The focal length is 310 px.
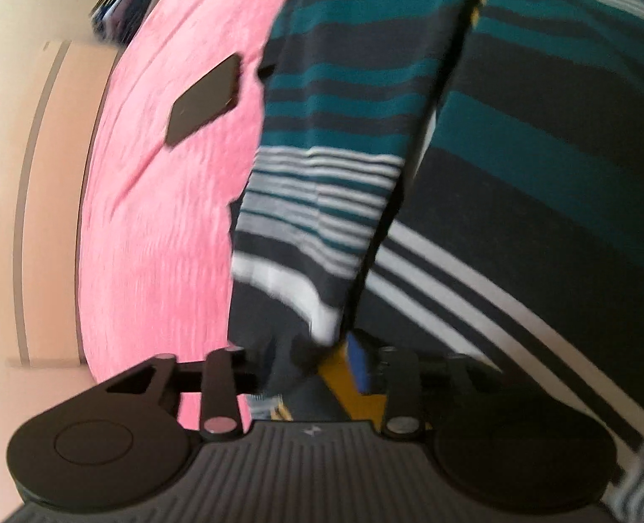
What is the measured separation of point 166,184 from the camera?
335 mm

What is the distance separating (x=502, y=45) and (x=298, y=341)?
18.3 centimetres

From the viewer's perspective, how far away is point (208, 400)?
73mm

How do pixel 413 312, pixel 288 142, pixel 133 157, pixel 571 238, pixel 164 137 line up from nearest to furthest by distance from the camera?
pixel 571 238, pixel 413 312, pixel 288 142, pixel 164 137, pixel 133 157

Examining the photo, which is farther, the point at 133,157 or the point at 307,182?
the point at 133,157

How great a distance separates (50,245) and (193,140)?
1180 millimetres

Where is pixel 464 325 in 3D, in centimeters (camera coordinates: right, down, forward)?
(6.0, 2.7, 11.9)

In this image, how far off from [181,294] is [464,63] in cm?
30.6

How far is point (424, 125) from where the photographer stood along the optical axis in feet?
0.44

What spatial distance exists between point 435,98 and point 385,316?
0.11m

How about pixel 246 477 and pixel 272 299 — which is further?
pixel 272 299

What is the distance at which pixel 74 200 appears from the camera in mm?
1026

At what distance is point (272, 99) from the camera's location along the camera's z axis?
188 millimetres

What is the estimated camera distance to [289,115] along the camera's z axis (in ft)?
0.58

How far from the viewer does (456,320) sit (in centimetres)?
12.2

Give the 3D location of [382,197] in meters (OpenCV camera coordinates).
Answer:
(0.028, -0.030, 0.142)

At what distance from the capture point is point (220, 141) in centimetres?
25.7

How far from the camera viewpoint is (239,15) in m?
0.27

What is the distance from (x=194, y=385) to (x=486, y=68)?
0.18 meters

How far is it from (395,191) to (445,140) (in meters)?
0.04

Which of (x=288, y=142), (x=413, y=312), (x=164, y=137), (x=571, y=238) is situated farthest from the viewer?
(x=164, y=137)

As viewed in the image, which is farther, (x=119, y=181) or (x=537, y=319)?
(x=119, y=181)

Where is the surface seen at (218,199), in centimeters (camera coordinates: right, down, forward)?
(-8.9, -5.3, 25.3)
